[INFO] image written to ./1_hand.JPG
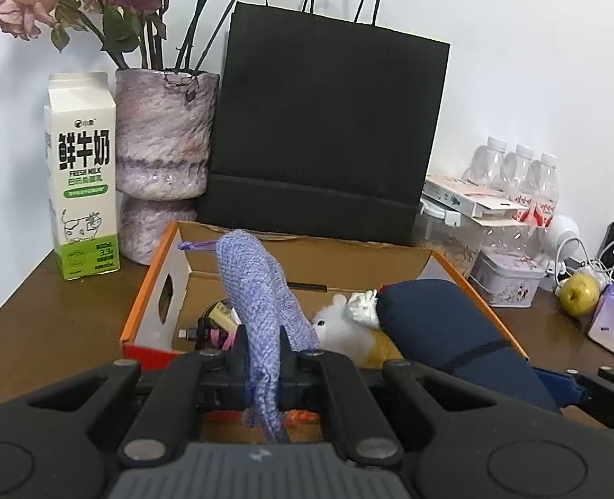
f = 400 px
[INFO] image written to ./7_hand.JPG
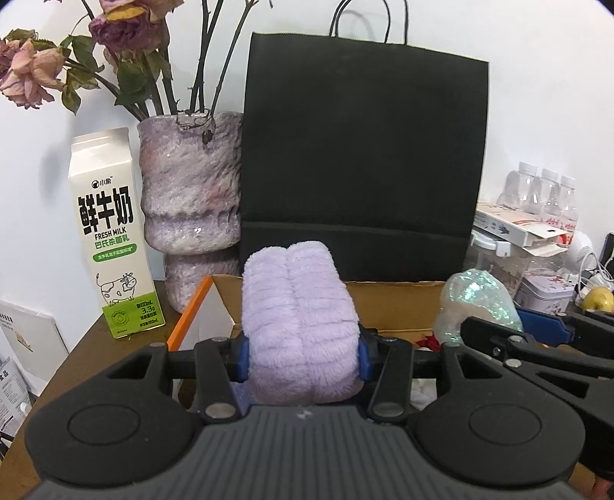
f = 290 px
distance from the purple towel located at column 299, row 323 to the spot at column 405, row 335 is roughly 241 millimeters
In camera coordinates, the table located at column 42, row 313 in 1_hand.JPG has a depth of 332 millimeters.
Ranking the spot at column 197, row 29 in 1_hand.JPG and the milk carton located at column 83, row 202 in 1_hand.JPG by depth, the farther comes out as the spot at column 197, row 29 in 1_hand.JPG.
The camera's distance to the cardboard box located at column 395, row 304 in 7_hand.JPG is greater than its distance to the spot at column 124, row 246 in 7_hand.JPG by 51 millimeters.
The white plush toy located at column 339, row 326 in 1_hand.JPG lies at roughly 346 millimeters from the camera.
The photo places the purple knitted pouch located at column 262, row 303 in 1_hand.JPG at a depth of 123 millimeters.
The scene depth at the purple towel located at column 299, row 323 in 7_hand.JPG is 116 millimeters.
